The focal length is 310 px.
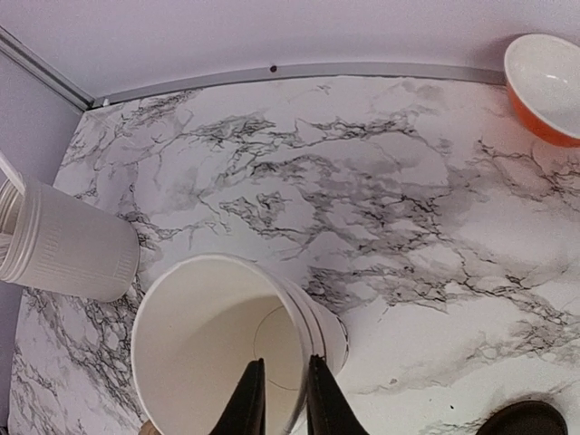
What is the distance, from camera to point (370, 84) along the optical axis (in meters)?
0.30

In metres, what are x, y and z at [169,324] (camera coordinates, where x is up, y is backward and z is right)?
(-0.053, -0.138, -0.054)

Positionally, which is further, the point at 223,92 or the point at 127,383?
the point at 223,92

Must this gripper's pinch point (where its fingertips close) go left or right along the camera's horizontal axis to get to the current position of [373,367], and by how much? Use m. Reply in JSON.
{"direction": "right", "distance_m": 0.069}

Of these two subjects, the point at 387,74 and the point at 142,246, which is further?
the point at 142,246

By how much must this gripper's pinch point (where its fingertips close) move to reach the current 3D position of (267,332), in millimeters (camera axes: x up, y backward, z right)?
(-22, -96, -11)

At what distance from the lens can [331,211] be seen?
0.881ft

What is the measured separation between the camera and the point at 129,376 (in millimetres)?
286

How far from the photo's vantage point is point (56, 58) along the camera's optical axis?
0.42 meters

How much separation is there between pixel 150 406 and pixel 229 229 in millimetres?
198

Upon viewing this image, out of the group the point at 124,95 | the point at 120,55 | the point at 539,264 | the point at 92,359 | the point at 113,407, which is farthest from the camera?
the point at 124,95

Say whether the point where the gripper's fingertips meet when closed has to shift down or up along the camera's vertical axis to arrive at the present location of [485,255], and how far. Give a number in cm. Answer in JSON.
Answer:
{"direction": "up", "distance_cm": 2.0}

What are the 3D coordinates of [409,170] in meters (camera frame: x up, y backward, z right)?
(0.038, -0.255, 0.110)

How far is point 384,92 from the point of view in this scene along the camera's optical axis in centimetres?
28.8

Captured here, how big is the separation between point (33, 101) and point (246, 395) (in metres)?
0.66

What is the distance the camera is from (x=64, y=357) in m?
0.33

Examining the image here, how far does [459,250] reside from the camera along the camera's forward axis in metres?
0.22

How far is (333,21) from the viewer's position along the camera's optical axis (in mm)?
281

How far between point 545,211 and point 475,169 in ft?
0.24

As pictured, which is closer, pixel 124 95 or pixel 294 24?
pixel 294 24

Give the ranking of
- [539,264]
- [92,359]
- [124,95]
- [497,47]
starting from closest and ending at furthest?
[539,264]
[497,47]
[92,359]
[124,95]

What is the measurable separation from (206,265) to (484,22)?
0.32m

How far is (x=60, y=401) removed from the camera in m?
0.31

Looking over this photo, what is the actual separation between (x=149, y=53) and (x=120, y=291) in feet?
1.08

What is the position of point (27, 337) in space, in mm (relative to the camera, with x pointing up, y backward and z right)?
(-208, -380, -433)

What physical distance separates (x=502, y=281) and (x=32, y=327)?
629 millimetres

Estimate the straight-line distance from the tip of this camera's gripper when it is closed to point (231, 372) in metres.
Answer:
0.09
